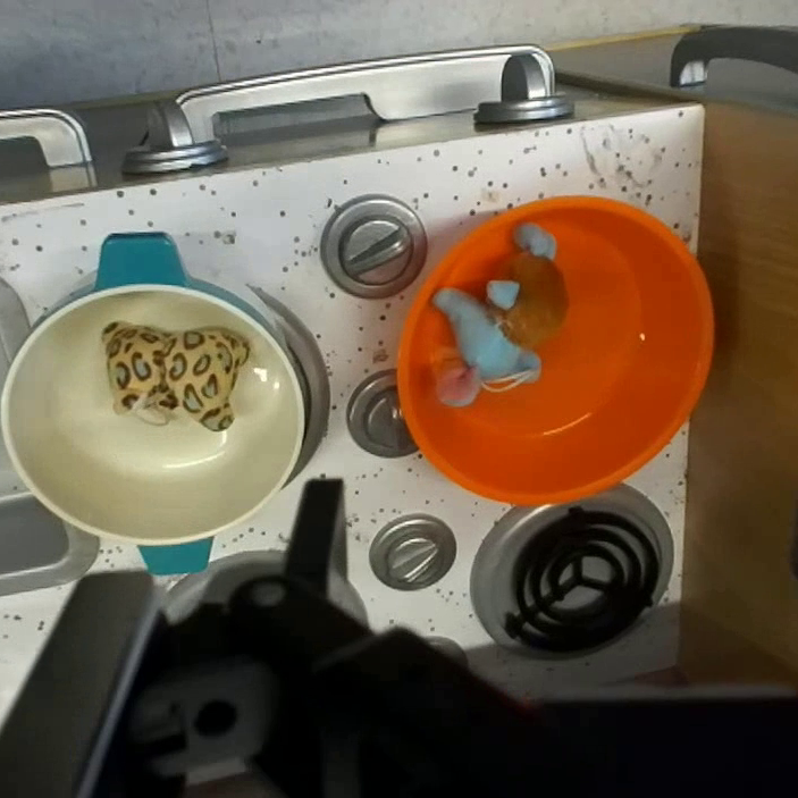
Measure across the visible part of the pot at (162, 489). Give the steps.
Actual size ≈ 13.1 cm
Opposite edges: (45, 319), (263, 504)
Size in the image = √((263 - 45)² + (504 - 319)²) = 286 px
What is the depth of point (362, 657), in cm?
9.3
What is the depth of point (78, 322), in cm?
39.2
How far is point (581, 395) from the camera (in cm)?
46.6
